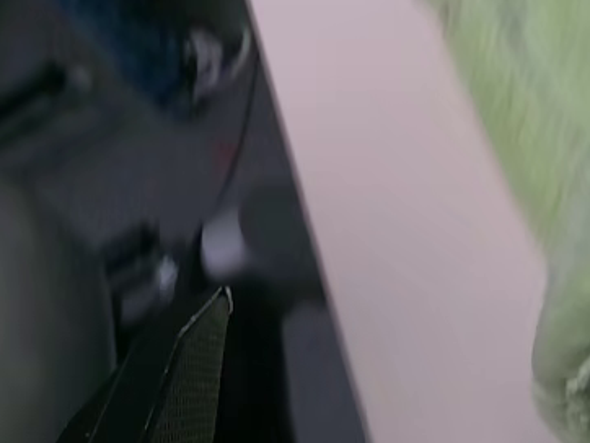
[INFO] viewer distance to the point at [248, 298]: 49.5 cm
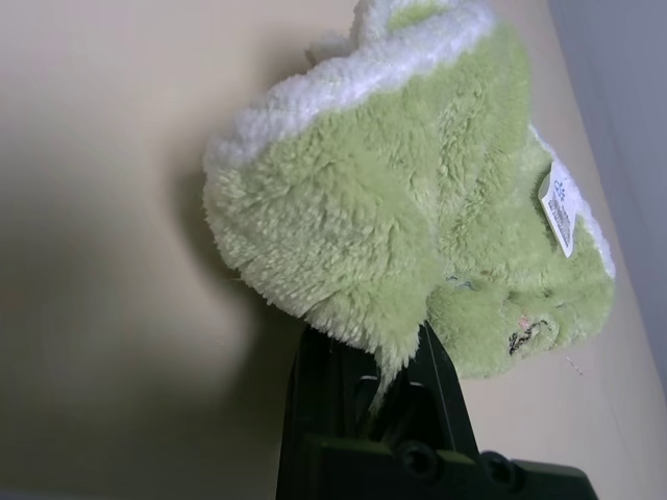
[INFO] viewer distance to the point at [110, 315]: 10.4 cm
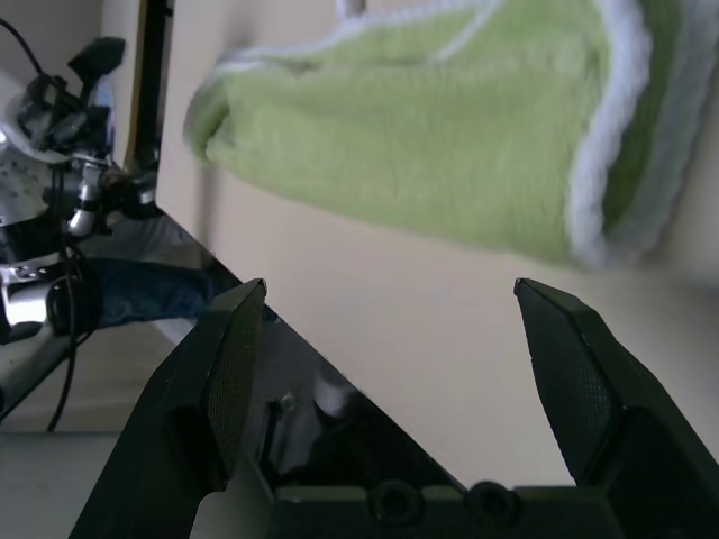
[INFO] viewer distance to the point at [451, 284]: 24.1 cm
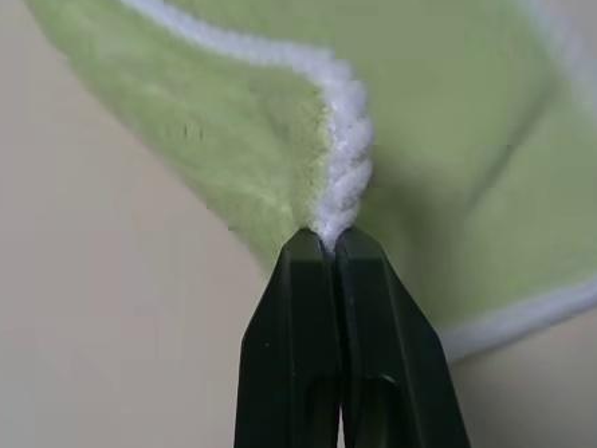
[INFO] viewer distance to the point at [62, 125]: 23.4 cm
